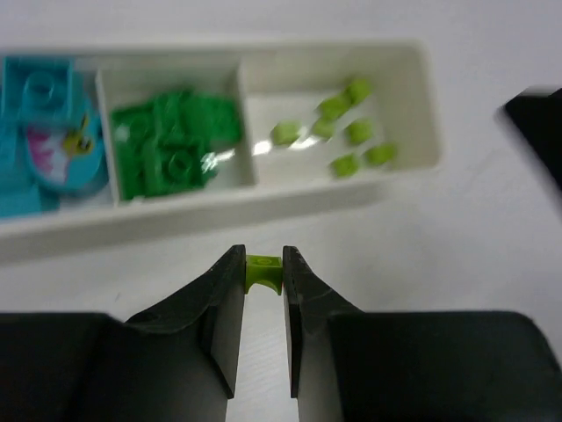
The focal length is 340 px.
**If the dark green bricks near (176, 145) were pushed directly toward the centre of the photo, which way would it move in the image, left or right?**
Right

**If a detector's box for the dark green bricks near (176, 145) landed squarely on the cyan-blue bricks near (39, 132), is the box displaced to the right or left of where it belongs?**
Left

